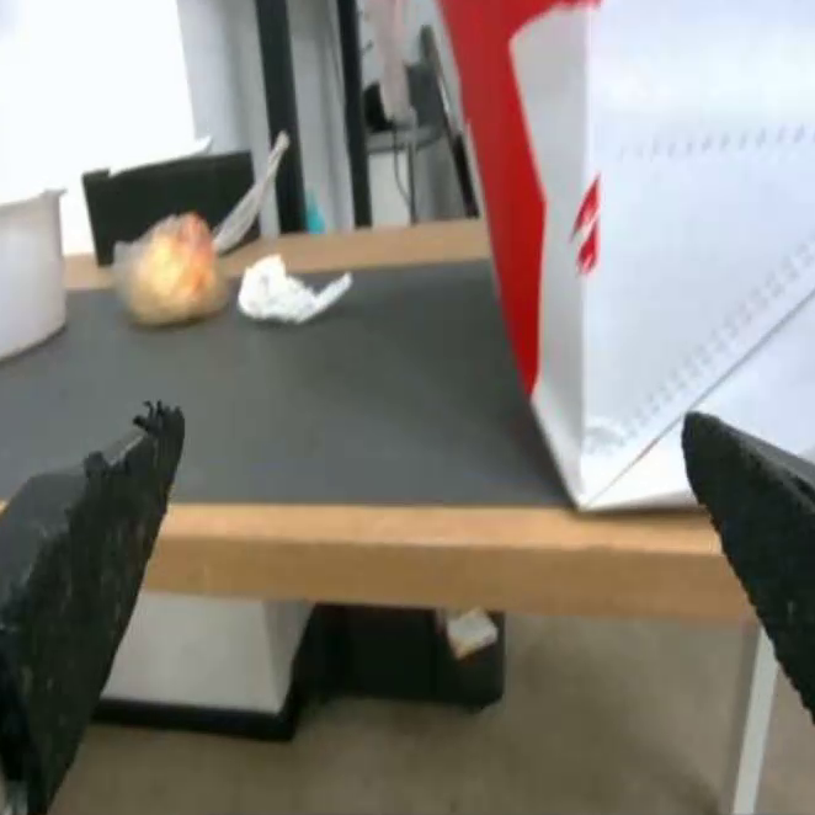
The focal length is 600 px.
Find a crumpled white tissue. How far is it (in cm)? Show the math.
Pixel: (289, 289)
Edges: (240, 281), (333, 304)
Size in the image = √((333 − 240)² + (304 − 281)²) = 96 px
Real size ≈ 8.1 cm
Depth = focal length × real size / size in the image = 600 × 8.1 / 96 = 50.6 cm
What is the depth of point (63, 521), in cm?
8.9
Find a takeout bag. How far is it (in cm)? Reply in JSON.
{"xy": [767, 233], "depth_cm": 19.2}
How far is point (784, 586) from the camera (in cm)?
9.5
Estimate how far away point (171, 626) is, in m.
1.251
